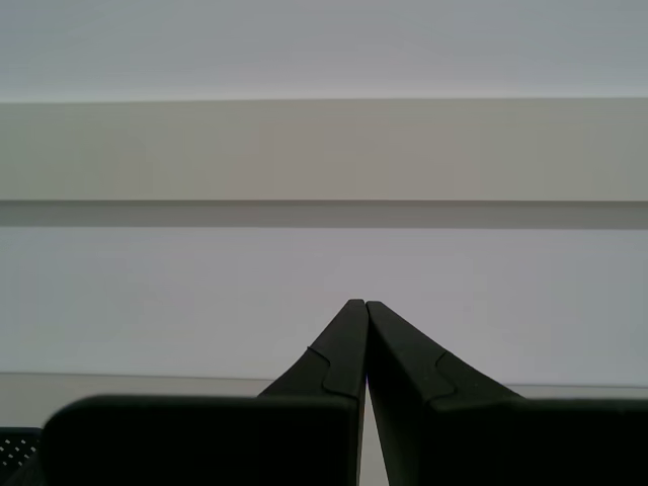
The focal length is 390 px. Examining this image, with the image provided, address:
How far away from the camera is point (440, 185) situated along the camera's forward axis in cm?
47.8

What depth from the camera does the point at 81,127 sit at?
0.48 metres

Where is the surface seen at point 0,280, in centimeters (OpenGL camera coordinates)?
(-51.0, -5.8, -59.9)

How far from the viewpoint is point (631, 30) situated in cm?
44.7

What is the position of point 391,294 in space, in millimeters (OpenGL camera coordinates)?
(90, -73, -573)

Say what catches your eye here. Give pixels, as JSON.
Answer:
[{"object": "basket", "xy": [12, 450]}]

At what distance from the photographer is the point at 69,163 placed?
1.623ft

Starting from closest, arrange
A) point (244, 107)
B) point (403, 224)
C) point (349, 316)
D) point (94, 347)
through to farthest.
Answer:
1. point (349, 316)
2. point (244, 107)
3. point (403, 224)
4. point (94, 347)

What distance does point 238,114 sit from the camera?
1.527ft

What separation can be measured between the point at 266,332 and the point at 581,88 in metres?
0.53

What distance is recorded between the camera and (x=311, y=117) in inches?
18.13

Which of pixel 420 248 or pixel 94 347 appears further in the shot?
pixel 94 347

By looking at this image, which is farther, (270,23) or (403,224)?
(403,224)

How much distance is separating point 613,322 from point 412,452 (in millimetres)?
650

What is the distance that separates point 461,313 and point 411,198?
20.5 centimetres

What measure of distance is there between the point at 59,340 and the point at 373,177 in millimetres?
567

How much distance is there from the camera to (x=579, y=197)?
47.5 cm

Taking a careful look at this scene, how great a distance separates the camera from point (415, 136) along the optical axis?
46.1 centimetres
